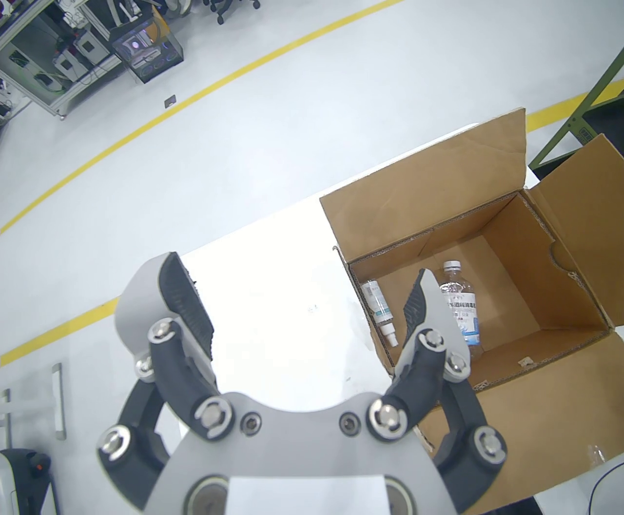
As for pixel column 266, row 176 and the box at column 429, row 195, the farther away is pixel column 266, row 176.
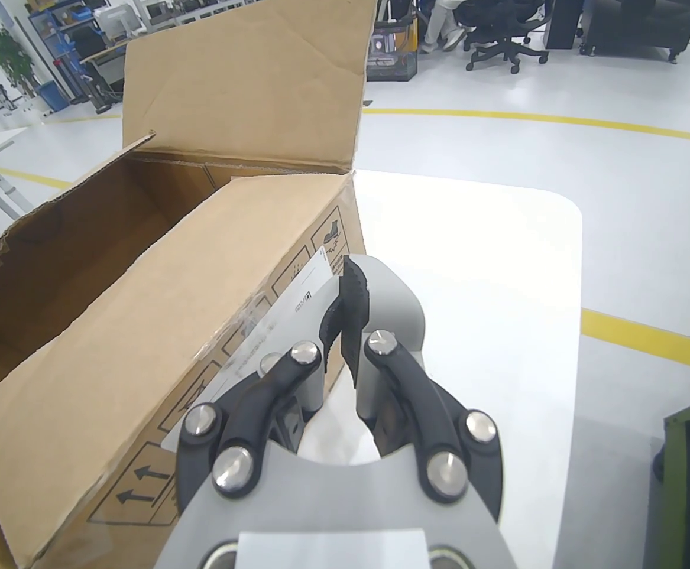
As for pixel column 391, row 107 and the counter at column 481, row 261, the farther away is pixel column 391, row 107.
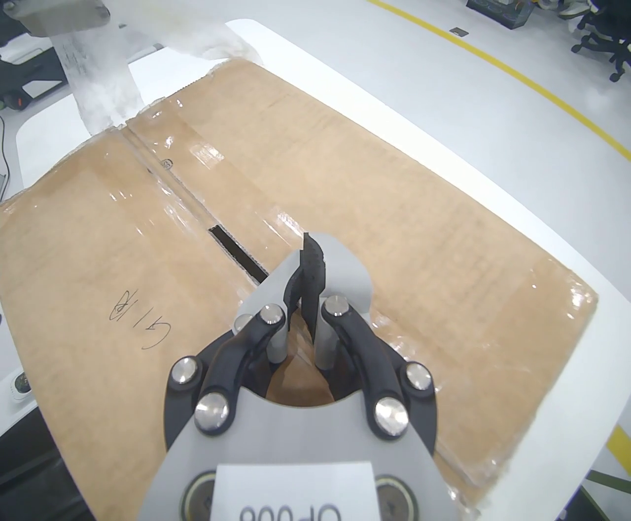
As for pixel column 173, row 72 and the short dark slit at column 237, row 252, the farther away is pixel column 173, row 72.
